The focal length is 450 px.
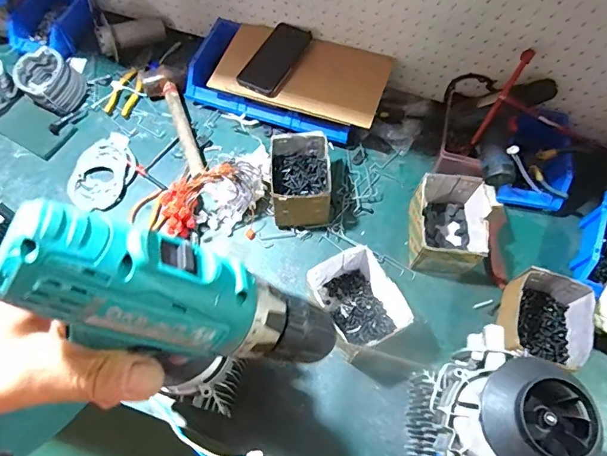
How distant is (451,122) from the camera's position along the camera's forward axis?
85.0 centimetres

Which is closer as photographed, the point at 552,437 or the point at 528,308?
the point at 552,437

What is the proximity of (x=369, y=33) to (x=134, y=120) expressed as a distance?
0.501 meters

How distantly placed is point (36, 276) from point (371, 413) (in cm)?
61.7

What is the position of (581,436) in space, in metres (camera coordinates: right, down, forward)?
(0.250, 0.187, 0.403)

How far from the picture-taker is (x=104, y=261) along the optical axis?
0.634ft

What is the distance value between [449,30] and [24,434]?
82.0cm

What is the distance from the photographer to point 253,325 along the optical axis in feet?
0.773

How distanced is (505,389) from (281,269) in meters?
0.450

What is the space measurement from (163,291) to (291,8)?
2.619 ft

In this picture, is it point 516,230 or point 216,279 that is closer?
point 216,279

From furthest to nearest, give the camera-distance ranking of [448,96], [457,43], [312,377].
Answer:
[448,96] > [457,43] > [312,377]

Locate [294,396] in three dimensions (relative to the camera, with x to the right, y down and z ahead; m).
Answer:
(-0.014, 0.265, 0.709)

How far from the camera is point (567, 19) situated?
698 mm

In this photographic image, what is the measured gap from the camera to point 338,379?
717 millimetres

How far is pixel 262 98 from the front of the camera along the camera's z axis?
33.29 inches

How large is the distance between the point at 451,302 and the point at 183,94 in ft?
2.167

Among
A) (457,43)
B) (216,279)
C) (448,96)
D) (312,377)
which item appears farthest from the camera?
(448,96)

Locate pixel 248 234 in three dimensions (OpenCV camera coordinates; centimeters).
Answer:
(-10.0, 1.1, 81.6)

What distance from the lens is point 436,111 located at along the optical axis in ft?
2.926

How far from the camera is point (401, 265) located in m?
0.786

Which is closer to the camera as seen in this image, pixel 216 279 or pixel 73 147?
pixel 216 279

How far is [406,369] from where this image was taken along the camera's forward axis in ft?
2.312
